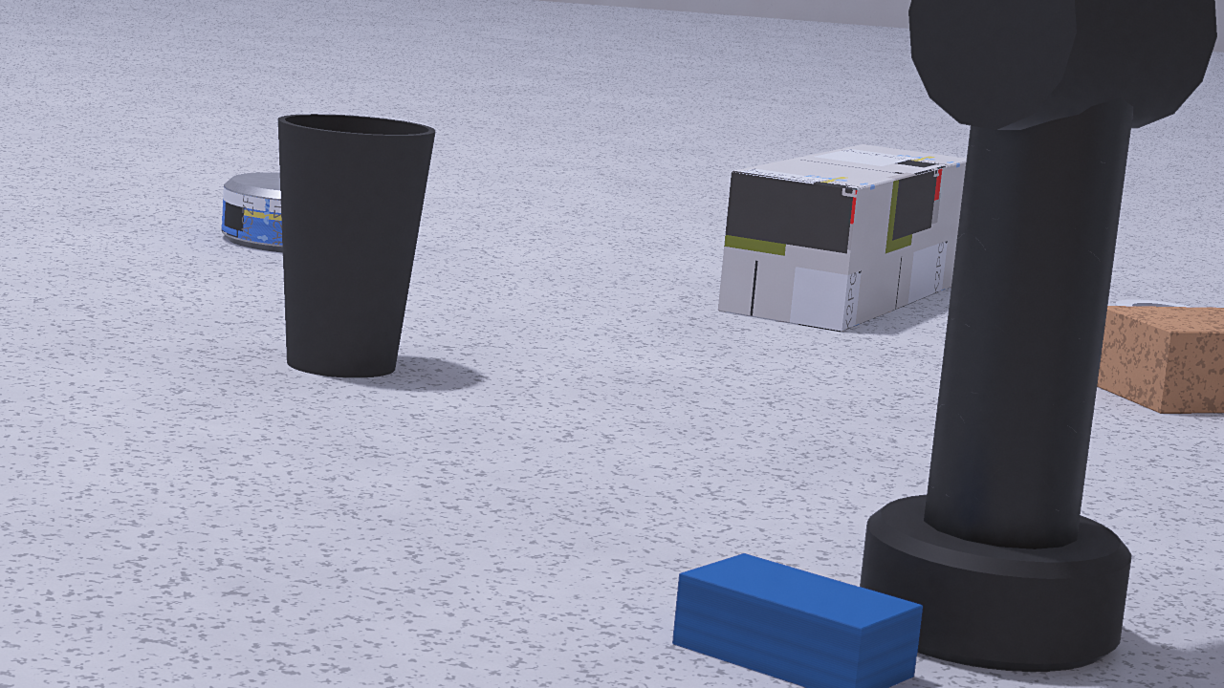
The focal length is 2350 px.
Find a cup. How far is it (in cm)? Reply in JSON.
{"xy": [349, 237], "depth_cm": 101.2}
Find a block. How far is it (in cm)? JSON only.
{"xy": [797, 624], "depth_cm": 68.5}
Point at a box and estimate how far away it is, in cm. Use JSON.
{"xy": [840, 235], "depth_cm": 123.1}
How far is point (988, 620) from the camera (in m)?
0.711
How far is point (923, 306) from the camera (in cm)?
134.0
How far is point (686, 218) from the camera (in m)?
1.599
